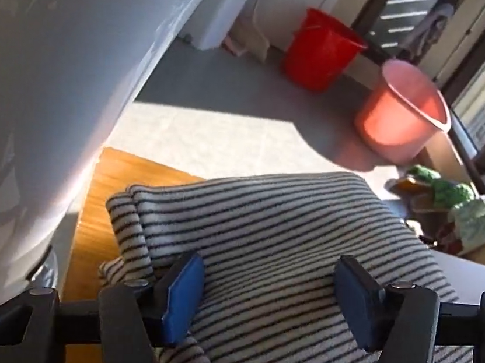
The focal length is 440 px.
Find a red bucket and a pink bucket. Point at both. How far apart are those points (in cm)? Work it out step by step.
Red bucket: pixel (323, 50), depth ≈ 189.7 cm
Pink bucket: pixel (404, 120), depth ≈ 175.3 cm
Offset in the image plane ≈ 45.9 cm
Depth offset = 189.7 - 175.3 = 14.4 cm
Distance = sqrt(offset in the image plane^2 + depth offset^2) = sqrt(45.9^2 + 14.4^2) = 48.1 cm
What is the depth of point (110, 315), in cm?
8.3
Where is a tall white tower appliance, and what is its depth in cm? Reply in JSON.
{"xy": [31, 67], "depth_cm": 10.3}
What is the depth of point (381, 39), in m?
2.18
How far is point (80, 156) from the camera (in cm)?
13.8
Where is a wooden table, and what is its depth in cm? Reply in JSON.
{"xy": [89, 219], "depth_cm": 19.3}
